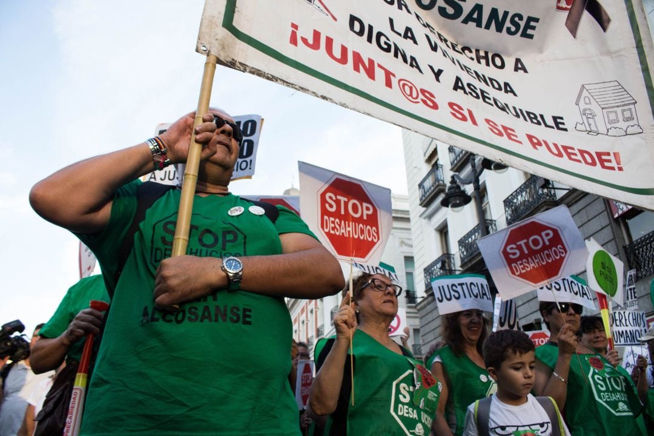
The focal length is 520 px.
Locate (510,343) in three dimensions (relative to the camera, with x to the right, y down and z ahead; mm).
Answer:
(1206, 827, 3443)

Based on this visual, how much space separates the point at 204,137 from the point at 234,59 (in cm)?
37

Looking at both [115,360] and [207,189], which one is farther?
[207,189]

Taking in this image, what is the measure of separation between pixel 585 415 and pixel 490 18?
2805mm

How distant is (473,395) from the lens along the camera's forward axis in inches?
149

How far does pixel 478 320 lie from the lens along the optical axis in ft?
14.4

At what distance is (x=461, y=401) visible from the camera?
12.4 ft

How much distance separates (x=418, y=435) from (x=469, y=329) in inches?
62.6

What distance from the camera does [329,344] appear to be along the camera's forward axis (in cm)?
319

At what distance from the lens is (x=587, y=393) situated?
12.4 ft

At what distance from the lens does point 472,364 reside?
4.01 m

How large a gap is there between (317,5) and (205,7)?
623 mm

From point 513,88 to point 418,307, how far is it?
20207 mm

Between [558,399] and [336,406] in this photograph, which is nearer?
[336,406]

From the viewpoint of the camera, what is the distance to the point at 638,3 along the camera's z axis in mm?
3539

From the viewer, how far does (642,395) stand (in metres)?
4.77

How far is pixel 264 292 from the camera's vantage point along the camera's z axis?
157cm

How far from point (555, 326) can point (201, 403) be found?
3811 mm

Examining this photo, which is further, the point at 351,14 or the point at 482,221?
the point at 482,221

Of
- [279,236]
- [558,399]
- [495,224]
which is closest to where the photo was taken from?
[279,236]

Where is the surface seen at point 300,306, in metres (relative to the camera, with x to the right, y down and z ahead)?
(-2.34, 7.65, 45.38)

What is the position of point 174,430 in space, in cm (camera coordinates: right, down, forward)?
(-40, 56, 137)

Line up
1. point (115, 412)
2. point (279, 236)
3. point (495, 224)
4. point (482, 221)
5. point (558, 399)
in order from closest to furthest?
point (115, 412) → point (279, 236) → point (558, 399) → point (482, 221) → point (495, 224)
